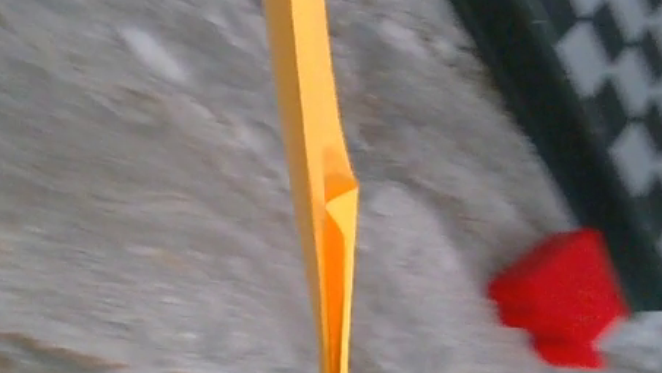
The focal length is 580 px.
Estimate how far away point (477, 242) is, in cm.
35.7
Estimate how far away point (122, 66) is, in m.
0.252
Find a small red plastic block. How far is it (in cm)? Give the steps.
Position in the image: (561, 293)
Endpoints: (537, 245), (582, 368)
Span in pixels = sqrt((582 - 537)^2 + (368 - 245)^2) = 131 px
Real span ≈ 8.0 cm
Distance from the camera = focal length * real span / span in pixels = 580 * 8.0 / 131 = 35.4 cm
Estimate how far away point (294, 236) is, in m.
0.288
